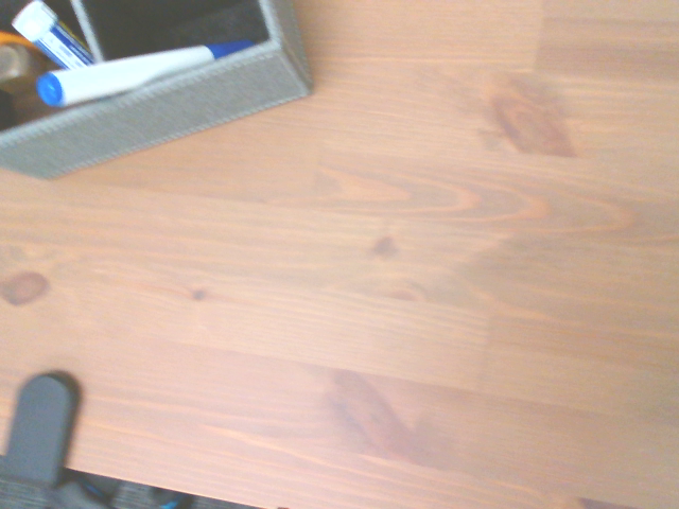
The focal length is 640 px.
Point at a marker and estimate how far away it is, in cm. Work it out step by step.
Pixel: (38, 23)
Opposite edges: (42, 51), (66, 27)
Size in pixels = √((66 - 42)² + (51 - 27)²) = 34 px
True size ≈ 1.6 cm
Distance from the camera = focal length × true size / size in pixels = 640 × 1.6 / 34 = 30.1 cm
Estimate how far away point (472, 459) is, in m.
0.358
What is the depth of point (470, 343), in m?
0.362
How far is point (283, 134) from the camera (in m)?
0.385
